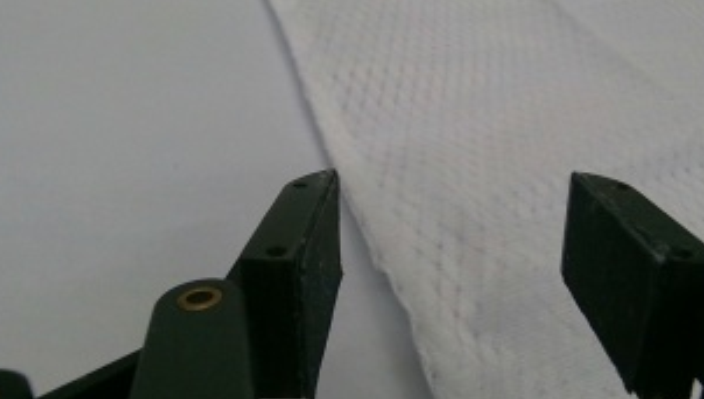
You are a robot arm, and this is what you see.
<question>What depth would a depth sensor at the camera report for point (299,302) in cm? Return JSON.</question>
<answer>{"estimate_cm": 7.7}</answer>
<question>What depth would a depth sensor at the camera report for point (224,82) in cm? Return JSON.</question>
<answer>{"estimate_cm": 21.1}</answer>
<question>What depth would a depth sensor at the camera report for point (273,327) in cm? Return JSON.</question>
<answer>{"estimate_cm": 7.8}</answer>
<question>What depth would a depth sensor at the camera report for point (152,337) in cm? Return JSON.</question>
<answer>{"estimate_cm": 6.6}</answer>
<question>What depth would a depth sensor at the camera report for point (486,12) in cm? Return JSON.</question>
<answer>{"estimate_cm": 25.3}</answer>
<question>What depth would a depth sensor at the camera report for point (164,29) in cm? Return JSON.</question>
<answer>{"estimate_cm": 23.0}</answer>
<question>How long would a straight line from point (409,339) to point (486,12) be in cm? Return JSON.</question>
<answer>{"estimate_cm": 18.0}</answer>
<question>I want to know how far point (409,339) is from the camera. (in cm) Return JSON.</question>
<answer>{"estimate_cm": 14.7}</answer>
